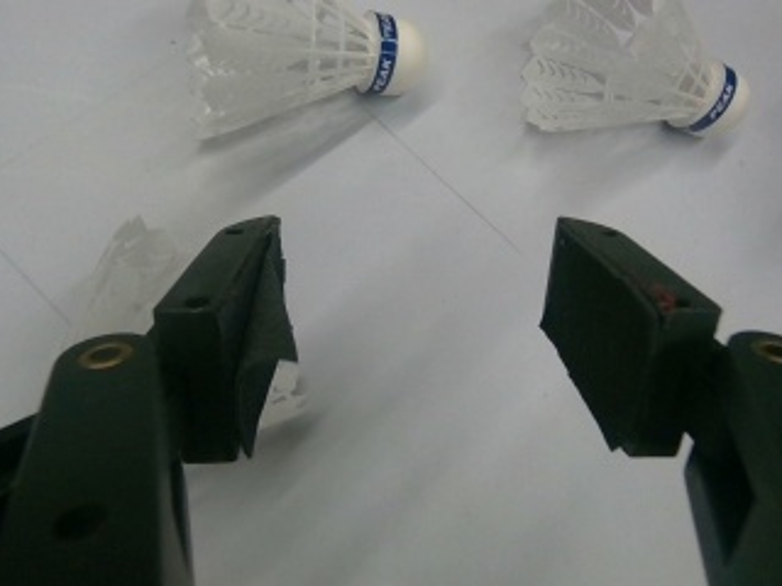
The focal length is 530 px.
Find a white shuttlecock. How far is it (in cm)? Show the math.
Location: (665, 79)
Edge pixels: (531, 63), (732, 69)
Span in the image = √((732 - 531)² + (69 - 63)²) = 201 px
Physical span ≈ 7.1 cm
Depth = focal length × physical span / span in the image = 530 × 7.1 / 201 = 18.7 cm
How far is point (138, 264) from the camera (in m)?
0.165
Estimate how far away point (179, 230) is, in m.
0.170
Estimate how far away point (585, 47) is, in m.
0.205
